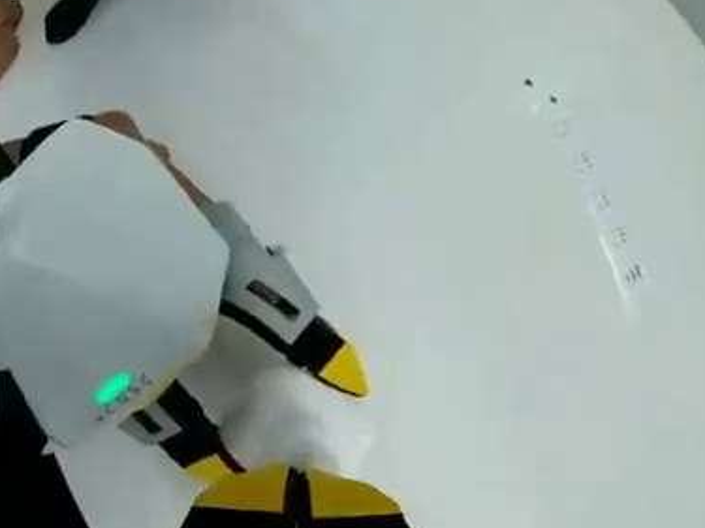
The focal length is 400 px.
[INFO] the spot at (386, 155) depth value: 0.348 meters.
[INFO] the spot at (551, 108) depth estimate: 0.380 meters.
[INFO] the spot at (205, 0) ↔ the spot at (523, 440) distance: 0.572 meters.
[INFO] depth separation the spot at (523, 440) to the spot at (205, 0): 0.063 meters.
